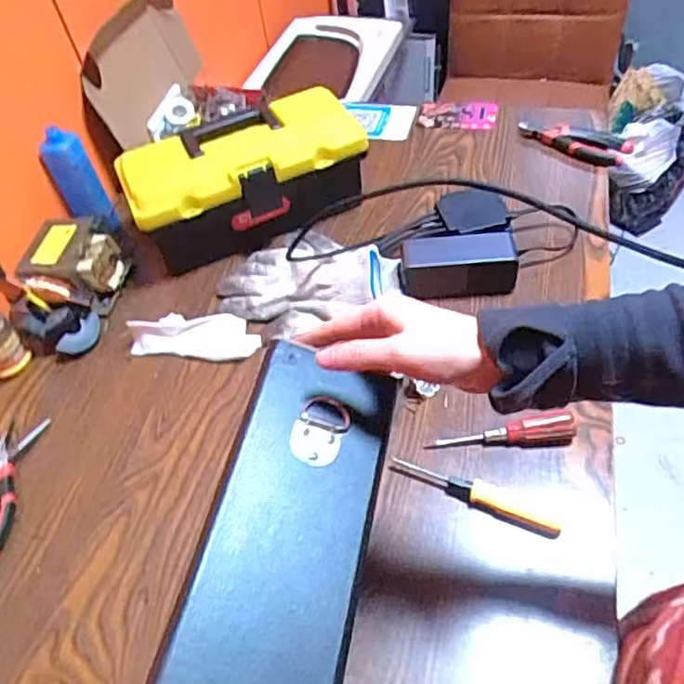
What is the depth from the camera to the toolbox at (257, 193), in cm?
77.6
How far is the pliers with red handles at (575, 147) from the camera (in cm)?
85.6
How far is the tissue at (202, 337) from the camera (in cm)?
69.3
